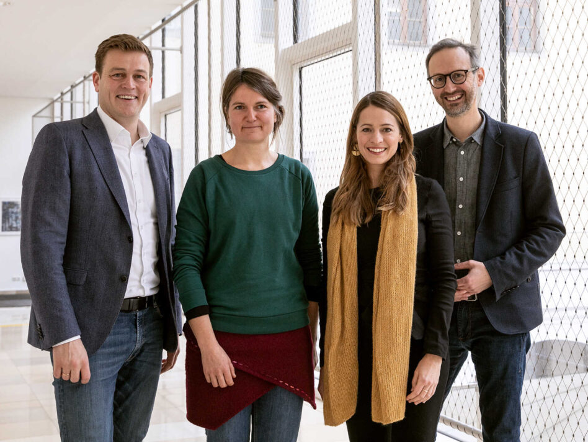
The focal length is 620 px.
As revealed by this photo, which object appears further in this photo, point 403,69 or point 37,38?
point 37,38

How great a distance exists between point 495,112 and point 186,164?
4446 mm

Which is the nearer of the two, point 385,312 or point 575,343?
point 385,312

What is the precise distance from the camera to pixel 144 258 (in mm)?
1871

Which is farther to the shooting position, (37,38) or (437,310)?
(37,38)

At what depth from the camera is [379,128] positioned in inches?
73.7

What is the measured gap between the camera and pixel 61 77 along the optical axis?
1023 centimetres

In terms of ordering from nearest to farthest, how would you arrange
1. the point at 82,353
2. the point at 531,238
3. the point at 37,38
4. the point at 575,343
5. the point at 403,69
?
the point at 82,353 < the point at 531,238 < the point at 575,343 < the point at 403,69 < the point at 37,38

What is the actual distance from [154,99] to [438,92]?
21.4 feet

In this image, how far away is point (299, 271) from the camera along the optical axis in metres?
1.87

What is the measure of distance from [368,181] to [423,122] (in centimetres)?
185

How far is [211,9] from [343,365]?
5160 millimetres

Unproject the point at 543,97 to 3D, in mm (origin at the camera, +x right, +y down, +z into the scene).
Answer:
(1222, -604, 3066)

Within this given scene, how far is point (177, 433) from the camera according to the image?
363 cm

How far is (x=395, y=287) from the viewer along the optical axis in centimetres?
176

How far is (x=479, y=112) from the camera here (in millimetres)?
2242

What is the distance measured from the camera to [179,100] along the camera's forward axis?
7258mm

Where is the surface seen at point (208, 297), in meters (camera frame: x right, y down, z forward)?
(-0.24, 0.22, 1.78)

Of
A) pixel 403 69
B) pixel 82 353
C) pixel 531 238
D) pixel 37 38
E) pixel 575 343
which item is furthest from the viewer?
pixel 37 38

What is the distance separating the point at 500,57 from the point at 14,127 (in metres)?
10.7

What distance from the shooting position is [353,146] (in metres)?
1.97

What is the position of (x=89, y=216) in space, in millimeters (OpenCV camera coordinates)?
(-581, -11, 1770)

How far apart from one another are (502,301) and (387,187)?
60 cm
